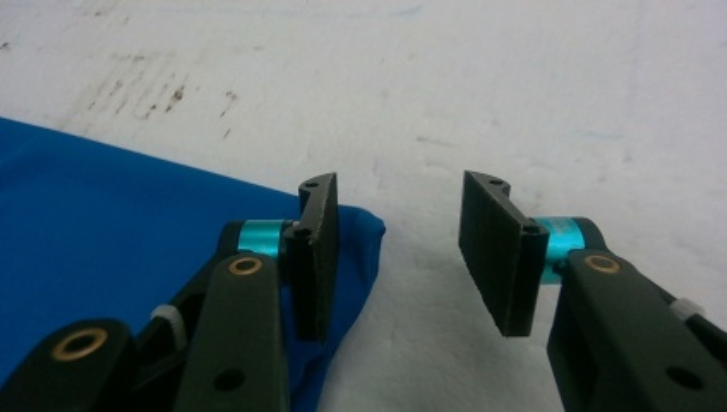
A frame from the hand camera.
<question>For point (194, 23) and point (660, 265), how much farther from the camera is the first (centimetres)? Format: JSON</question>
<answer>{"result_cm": 11.0}</answer>
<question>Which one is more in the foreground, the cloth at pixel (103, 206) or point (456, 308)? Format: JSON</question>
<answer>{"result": "point (456, 308)"}</answer>
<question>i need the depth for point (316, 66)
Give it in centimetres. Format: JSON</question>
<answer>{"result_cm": 16.8}</answer>
